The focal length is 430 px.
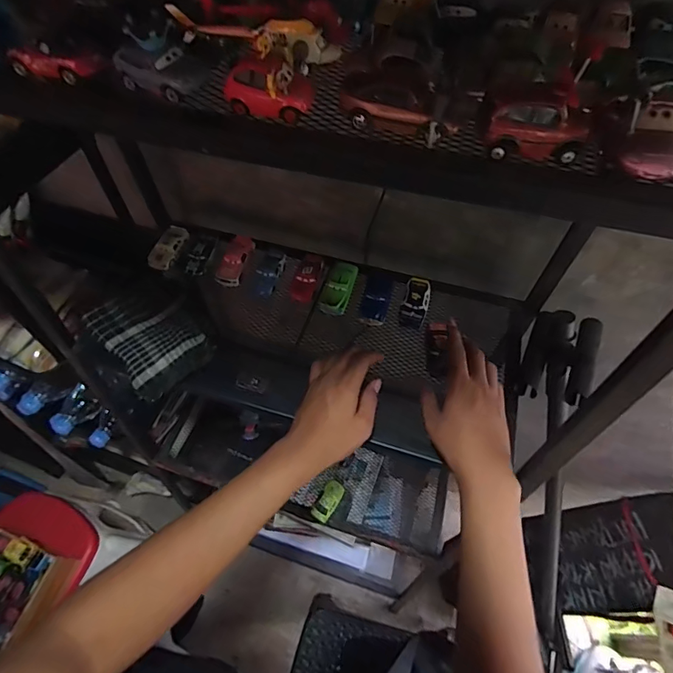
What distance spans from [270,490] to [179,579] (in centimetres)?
9.9

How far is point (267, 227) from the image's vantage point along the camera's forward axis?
27.65 inches

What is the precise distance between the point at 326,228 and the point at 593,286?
1.257 feet

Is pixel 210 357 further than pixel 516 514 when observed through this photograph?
Yes

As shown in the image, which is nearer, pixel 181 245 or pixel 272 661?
pixel 181 245

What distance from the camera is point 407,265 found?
63.8 cm

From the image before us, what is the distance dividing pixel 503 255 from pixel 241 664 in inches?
49.80

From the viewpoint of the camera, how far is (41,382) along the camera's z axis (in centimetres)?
77.2

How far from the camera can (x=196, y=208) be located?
2.264ft

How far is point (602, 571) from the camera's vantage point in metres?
1.037

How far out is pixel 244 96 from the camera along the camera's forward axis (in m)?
0.225

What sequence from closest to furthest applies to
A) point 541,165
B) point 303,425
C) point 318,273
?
point 541,165
point 303,425
point 318,273

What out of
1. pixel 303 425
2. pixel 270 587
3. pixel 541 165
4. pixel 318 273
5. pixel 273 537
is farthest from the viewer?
pixel 270 587

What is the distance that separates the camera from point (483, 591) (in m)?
0.377

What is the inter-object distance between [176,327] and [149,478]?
1020 mm

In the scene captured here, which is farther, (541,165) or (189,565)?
(189,565)

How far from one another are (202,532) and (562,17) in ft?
1.600

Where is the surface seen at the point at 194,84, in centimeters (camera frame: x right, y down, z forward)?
(-8.3, -14.7, 23.5)

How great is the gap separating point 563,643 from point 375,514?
1.532 feet

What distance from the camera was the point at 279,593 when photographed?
4.258 ft

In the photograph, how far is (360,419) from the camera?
1.510 ft

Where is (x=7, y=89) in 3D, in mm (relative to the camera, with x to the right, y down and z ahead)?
(-316, -239, 388)

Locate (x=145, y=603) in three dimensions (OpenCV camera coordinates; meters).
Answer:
(-0.151, 0.208, 0.367)
